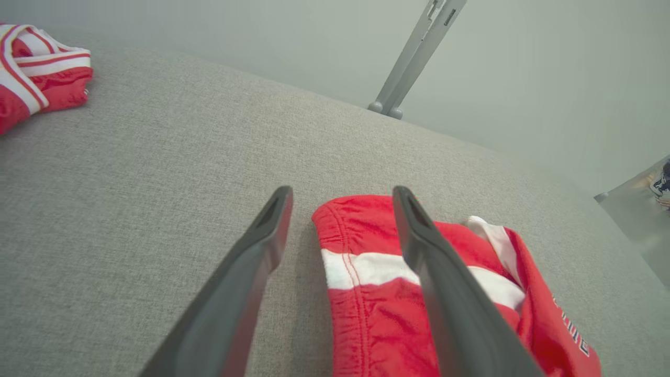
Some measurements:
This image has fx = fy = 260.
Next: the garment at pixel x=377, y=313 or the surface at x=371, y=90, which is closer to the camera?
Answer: garment at pixel x=377, y=313
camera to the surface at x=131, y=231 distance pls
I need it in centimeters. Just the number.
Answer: 16.6
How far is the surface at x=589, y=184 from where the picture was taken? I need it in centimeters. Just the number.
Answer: 100.3
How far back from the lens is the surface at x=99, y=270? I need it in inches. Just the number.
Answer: 5.8
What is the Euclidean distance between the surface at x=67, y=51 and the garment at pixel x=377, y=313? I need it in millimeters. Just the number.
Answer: 353
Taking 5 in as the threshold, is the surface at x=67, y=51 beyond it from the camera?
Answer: Yes.
